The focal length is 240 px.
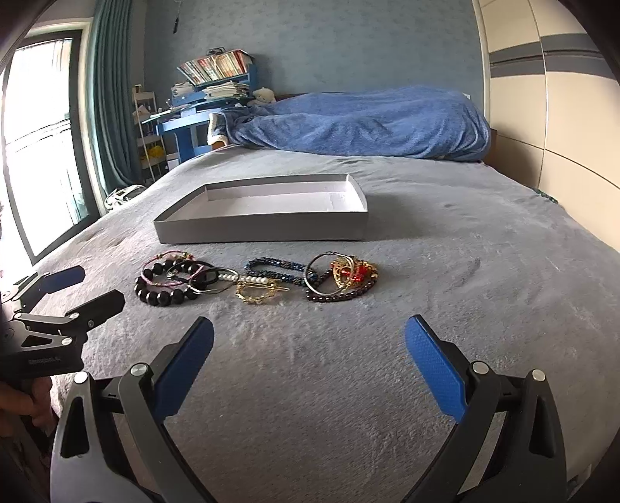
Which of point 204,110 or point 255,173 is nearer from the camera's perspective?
point 255,173

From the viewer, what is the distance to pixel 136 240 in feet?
1.077

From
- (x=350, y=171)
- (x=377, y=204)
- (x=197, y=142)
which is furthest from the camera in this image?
(x=197, y=142)

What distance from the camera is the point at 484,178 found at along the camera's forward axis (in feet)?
1.952

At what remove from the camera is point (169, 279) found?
0.760 ft

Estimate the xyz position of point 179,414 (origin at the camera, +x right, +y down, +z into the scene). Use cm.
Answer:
(-7.9, 9.9, 10.6)

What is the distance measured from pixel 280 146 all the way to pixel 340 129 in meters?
0.292

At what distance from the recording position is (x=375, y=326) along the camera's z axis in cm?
16.8

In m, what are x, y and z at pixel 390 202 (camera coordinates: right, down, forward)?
(0.149, -0.093, 0.402)

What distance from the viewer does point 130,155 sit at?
157.9 cm

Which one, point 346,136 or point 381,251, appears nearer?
point 381,251

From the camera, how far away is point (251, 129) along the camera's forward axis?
104.5cm

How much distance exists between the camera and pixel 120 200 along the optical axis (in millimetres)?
1290

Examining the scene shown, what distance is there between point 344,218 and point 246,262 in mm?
121

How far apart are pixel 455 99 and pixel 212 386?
51.72 inches

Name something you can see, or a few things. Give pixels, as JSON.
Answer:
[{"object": "blue beaded bracelet", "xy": [275, 267]}, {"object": "gold chain bracelet", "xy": [258, 292]}]

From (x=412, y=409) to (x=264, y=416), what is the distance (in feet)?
0.284

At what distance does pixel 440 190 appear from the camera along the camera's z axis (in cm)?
47.5
